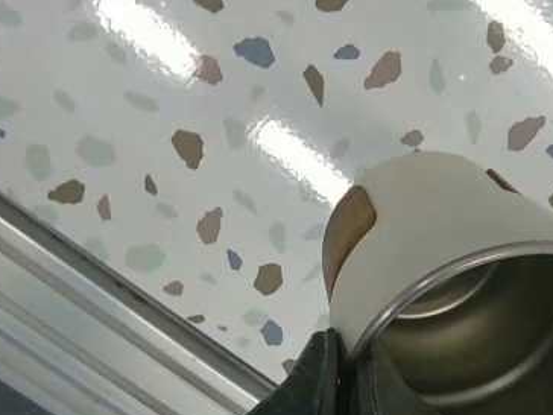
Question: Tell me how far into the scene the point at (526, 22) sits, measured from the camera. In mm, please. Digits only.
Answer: 264

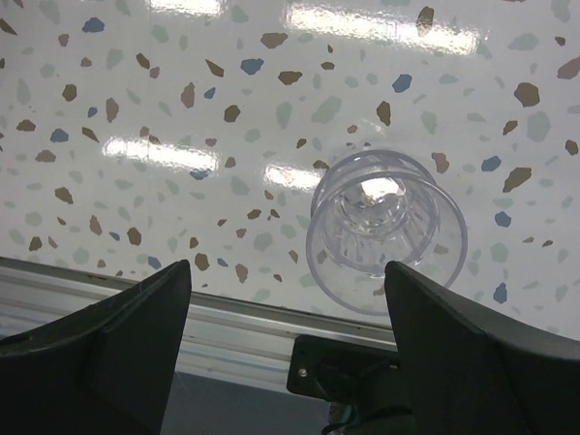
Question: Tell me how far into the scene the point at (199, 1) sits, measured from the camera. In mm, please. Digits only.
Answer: 298

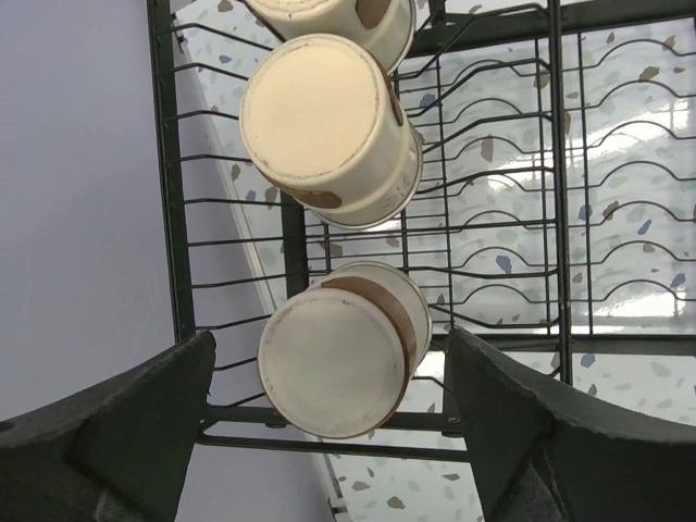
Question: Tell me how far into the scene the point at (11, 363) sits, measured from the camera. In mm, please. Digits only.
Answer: 249

